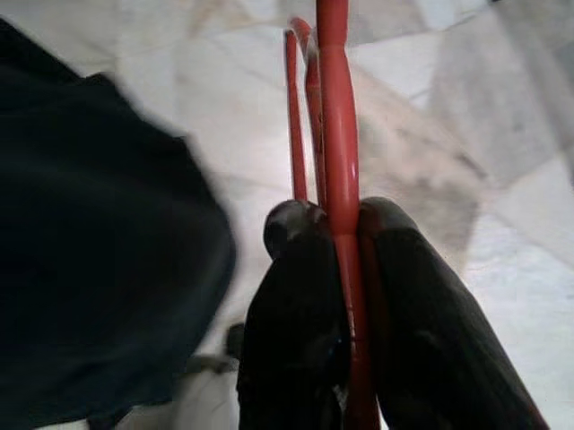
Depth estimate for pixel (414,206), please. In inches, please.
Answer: 25.2
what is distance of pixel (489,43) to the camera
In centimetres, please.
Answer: 74.3
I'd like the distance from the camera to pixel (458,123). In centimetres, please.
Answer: 67.0
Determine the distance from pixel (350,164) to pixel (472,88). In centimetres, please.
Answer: 73.9
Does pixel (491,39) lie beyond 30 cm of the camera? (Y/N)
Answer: Y
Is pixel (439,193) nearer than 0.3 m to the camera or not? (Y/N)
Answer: N
